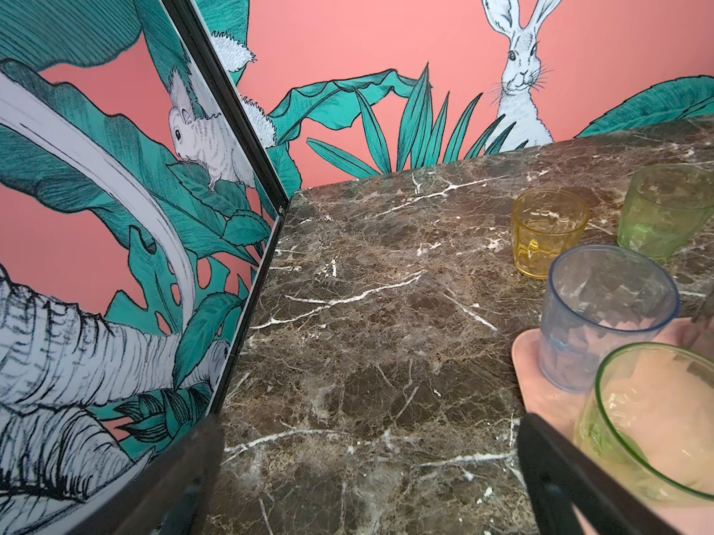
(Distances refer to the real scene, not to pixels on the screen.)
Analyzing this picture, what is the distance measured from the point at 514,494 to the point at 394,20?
62.0cm

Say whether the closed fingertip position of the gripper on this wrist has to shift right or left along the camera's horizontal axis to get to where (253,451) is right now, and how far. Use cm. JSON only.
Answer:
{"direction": "left", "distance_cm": 12.6}

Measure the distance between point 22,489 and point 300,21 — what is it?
0.634m

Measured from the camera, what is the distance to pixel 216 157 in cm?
55.6

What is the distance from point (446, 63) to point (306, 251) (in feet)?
1.326

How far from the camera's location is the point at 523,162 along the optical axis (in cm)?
56.9

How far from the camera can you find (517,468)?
293 millimetres

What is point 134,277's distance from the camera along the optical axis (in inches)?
14.98

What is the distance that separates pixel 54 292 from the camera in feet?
0.986

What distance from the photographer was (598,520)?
0.209 ft

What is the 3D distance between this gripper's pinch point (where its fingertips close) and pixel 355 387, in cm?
30.5

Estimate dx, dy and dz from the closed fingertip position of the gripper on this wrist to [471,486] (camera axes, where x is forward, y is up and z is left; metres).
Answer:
(0.199, -0.150, -0.108)

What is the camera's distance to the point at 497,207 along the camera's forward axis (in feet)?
1.689

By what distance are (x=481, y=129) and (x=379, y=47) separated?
24.7cm

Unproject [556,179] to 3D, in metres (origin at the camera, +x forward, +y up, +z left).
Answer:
(0.519, 0.147, -0.354)

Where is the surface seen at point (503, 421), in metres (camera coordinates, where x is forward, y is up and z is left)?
(0.319, -0.153, -0.156)

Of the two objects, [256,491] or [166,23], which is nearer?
[256,491]

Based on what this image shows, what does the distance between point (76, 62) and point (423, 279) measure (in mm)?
487

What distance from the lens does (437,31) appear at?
491 millimetres

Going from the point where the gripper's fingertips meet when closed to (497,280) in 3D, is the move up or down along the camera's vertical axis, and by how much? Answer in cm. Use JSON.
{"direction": "up", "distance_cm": 3.1}

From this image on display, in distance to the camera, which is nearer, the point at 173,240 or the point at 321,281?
the point at 173,240

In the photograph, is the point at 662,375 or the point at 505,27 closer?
the point at 662,375

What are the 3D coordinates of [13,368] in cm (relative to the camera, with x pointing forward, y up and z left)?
(26.9, -8.0, 29.1)

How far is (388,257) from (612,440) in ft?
1.200

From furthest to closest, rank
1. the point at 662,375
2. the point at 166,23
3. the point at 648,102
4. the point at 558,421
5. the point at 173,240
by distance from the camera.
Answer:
the point at 648,102, the point at 166,23, the point at 173,240, the point at 558,421, the point at 662,375

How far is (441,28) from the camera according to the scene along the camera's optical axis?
0.488m

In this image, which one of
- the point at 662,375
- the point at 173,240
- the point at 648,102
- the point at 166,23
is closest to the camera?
the point at 662,375
